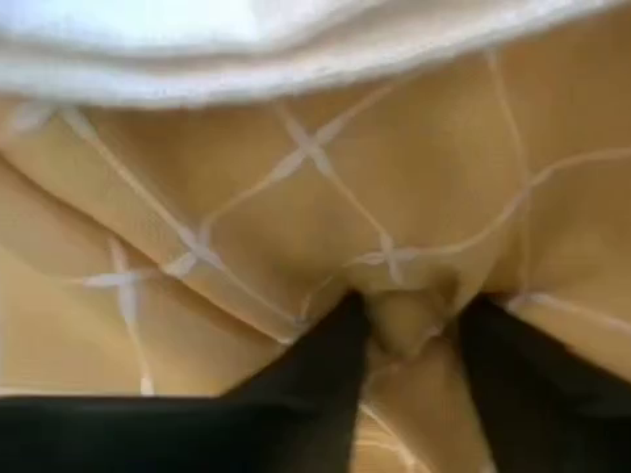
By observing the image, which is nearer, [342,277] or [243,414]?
[243,414]

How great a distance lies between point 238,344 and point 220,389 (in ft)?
0.041

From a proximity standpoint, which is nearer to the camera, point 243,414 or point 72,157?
point 243,414

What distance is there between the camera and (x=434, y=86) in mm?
78

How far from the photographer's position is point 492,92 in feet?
0.252

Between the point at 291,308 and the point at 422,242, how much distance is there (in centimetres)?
3.5

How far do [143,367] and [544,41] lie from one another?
0.114 m

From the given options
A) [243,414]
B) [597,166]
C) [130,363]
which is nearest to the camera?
[243,414]

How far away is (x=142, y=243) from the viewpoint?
0.322ft

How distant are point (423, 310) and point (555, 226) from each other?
34 mm

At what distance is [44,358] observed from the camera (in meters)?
0.113

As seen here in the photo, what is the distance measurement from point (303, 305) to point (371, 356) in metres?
0.020

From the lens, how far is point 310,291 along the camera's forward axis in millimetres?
101

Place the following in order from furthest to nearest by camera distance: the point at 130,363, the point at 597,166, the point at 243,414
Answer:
the point at 130,363 > the point at 597,166 > the point at 243,414

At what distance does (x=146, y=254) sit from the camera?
0.327 feet

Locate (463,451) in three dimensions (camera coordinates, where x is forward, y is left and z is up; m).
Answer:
(0.100, -0.036, -0.052)

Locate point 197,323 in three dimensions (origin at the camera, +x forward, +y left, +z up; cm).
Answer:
(10.6, 2.8, -2.1)

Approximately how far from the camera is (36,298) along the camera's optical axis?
108 millimetres

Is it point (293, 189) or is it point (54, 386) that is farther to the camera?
point (54, 386)

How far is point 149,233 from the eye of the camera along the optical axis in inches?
3.82

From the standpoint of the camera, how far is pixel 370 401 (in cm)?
9.9

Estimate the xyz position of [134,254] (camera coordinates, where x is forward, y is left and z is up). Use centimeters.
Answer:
(10.2, 4.1, -0.4)

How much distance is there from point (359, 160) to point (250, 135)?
0.023 m
